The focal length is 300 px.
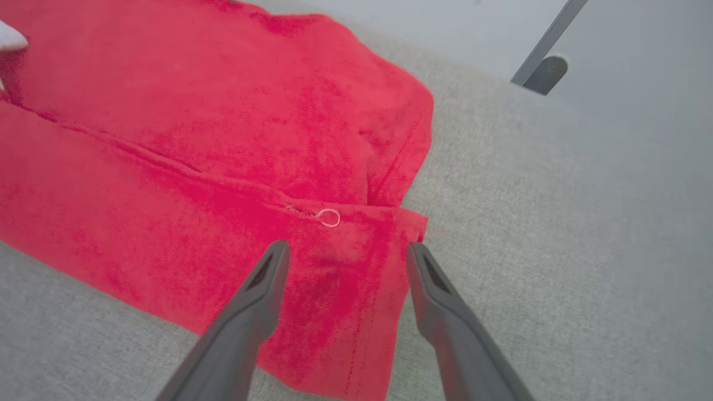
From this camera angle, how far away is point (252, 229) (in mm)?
160

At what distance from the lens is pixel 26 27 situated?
208 mm

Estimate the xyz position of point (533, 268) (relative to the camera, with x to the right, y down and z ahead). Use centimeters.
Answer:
(10.9, 4.2, 19.1)

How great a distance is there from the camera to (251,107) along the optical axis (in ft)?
0.660

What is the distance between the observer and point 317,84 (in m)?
0.209

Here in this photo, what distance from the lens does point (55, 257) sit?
0.147 m

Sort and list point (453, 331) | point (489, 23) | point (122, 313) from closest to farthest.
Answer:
point (453, 331) < point (122, 313) < point (489, 23)

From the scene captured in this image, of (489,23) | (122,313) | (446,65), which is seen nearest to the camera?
(122,313)

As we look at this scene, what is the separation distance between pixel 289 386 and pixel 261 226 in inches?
3.08

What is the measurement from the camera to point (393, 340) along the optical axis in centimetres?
14.8

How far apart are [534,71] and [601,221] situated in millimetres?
377

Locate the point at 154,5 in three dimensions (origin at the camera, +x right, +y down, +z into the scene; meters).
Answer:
(-0.169, -0.163, 0.238)

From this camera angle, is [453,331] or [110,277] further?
[110,277]

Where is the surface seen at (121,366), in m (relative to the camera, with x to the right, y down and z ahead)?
(-0.114, 0.081, 0.138)

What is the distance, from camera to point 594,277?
0.646ft

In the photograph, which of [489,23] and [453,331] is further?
[489,23]

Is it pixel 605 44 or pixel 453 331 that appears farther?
pixel 605 44

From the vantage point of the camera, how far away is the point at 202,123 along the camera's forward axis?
190 millimetres

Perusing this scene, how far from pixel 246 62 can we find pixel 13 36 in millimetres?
162

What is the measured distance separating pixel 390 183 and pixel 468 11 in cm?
37.2

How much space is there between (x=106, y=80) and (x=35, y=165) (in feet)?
0.240

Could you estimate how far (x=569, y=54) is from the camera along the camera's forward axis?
0.481 meters

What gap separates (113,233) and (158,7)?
0.202 metres
